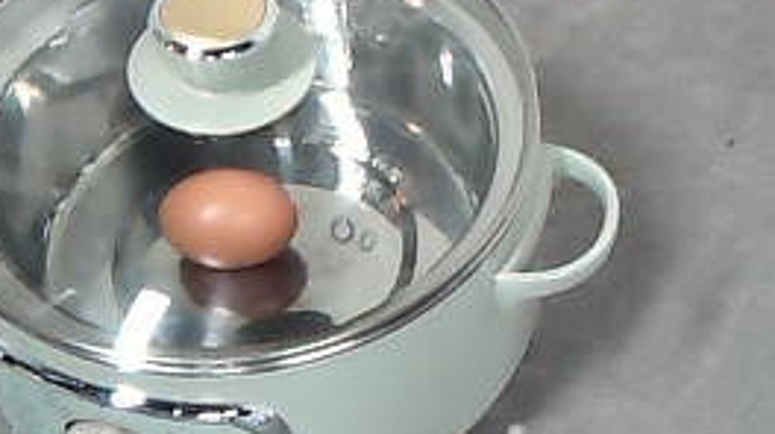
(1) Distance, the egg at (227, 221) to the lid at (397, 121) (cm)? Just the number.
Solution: 9
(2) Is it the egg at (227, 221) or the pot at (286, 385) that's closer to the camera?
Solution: pot
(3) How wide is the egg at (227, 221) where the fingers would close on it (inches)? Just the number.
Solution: 2
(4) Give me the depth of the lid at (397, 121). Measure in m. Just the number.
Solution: 0.60
